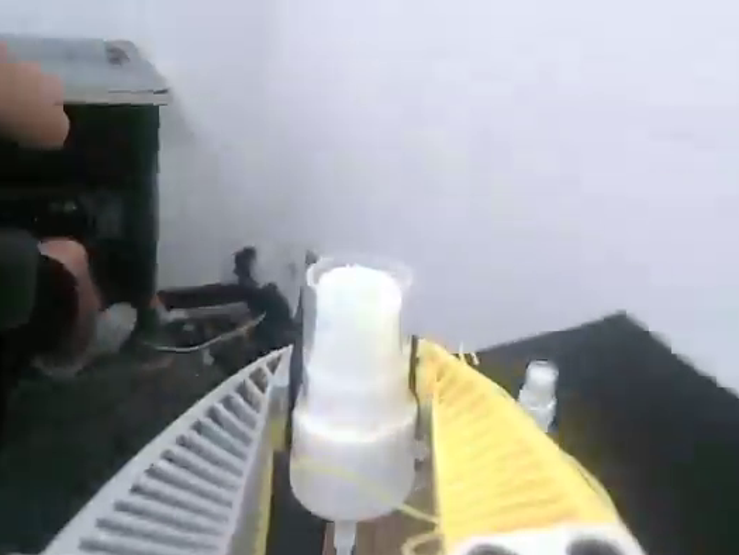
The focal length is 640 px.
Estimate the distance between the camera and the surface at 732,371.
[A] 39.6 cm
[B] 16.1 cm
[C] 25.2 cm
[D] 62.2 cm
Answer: D
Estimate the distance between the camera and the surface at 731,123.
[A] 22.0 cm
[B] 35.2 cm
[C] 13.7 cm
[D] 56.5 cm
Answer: D
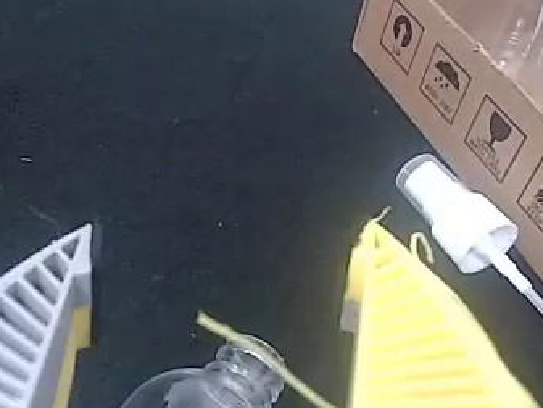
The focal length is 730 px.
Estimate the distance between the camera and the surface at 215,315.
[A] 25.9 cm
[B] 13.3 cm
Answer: A
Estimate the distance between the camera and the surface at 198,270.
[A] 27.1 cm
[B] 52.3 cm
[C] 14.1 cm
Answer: A
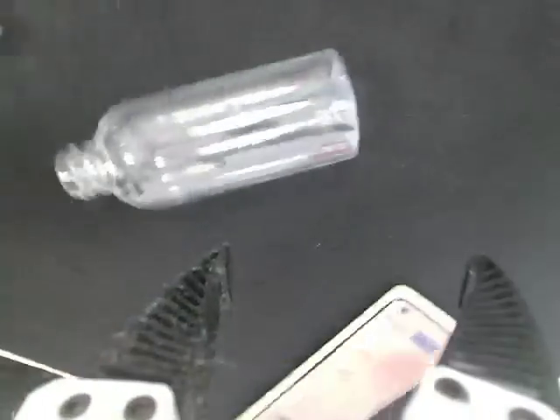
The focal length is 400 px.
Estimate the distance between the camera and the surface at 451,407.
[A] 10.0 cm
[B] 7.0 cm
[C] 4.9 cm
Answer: B
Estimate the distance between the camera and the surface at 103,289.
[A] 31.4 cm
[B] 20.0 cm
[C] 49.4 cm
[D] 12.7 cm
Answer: B
